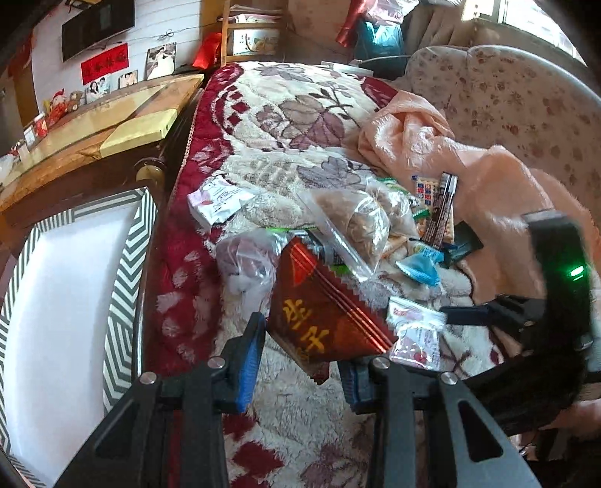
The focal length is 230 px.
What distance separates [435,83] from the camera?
1.509 feet

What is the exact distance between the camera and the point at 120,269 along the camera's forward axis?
13.7cm

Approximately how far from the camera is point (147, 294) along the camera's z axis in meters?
0.176

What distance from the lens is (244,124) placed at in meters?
0.378

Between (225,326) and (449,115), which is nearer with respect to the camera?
(225,326)

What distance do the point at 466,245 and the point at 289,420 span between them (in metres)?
0.299

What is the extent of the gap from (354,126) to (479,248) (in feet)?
1.066

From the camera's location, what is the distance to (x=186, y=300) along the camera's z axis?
0.589 feet

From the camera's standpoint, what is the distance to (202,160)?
339 millimetres

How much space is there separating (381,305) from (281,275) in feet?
0.396

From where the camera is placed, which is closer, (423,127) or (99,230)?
(99,230)

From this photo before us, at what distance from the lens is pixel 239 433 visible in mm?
119

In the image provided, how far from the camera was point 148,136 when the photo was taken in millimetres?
363

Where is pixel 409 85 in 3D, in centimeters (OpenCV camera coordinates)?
(34.8, -51.3, 55.7)

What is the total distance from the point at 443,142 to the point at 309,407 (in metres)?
0.403

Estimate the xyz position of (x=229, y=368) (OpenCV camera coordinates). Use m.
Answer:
(-0.026, 0.045, 0.074)

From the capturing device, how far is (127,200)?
0.201 m

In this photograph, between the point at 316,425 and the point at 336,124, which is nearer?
the point at 316,425

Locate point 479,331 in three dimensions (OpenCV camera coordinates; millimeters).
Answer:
(211, 98, 197)

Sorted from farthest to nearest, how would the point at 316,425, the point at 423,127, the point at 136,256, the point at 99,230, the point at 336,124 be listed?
the point at 336,124 → the point at 423,127 → the point at 99,230 → the point at 136,256 → the point at 316,425

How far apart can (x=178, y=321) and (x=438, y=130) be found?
532 millimetres

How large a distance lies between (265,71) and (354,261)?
0.503 meters

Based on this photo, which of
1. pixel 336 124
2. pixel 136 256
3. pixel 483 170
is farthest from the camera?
pixel 336 124
